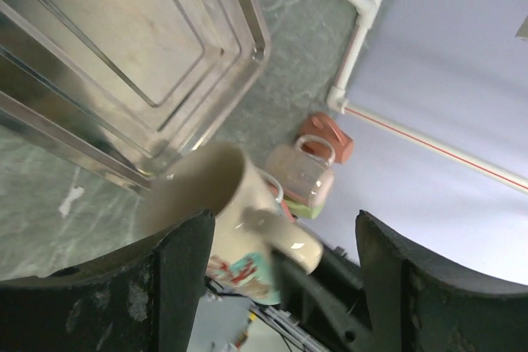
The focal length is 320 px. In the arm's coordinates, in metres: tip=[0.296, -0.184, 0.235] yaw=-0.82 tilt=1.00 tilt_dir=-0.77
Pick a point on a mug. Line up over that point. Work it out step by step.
Mug: at (211, 181)
Where the gripper would land: (34, 76)
Offset right in the image ≈ 0.027 m
Offset up in the image ≈ -0.055 m
Image right, in the arm's axes = (cos(yaw), sin(yaw)) = (cos(-0.82), sin(-0.82)) = (0.682, -0.731)
Image up, in the arm's axes = (-sin(yaw), cos(yaw)) = (0.731, 0.682)
Move = offset right · image right + offset up · image up = 0.027 · (0.682, -0.731) + (-0.055) · (0.731, 0.682) = (-0.022, -0.057) m
Target = tip + move = (0.296, -0.184) + (-0.022, -0.057) = (0.274, -0.241) m
Distance to move = √((-0.022)² + (-0.057)²) = 0.061 m
Already lined up (within 0.02 m)? 0.061 ≥ 0.02, so no
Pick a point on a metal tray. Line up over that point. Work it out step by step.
Metal tray: at (121, 76)
Where the gripper would land: (34, 76)
Offset right in the image ≈ 0.060 m
Offset up in the image ≈ -0.029 m
Image right, in the arm's axes = (cos(yaw), sin(yaw)) = (cos(-0.82), sin(-0.82)) = (0.682, -0.731)
Image up, in the arm's axes = (-sin(yaw), cos(yaw)) = (0.731, 0.682)
Move = offset right · image right + offset up · image up = 0.060 · (0.682, -0.731) + (-0.029) · (0.731, 0.682) = (0.020, -0.064) m
Target = tip + move = (0.296, -0.184) + (0.020, -0.064) = (0.316, -0.248) m
Distance to move = √(0.020² + (-0.064)²) = 0.067 m
Already lined up (within 0.02 m)? 0.067 ≥ 0.02, so no
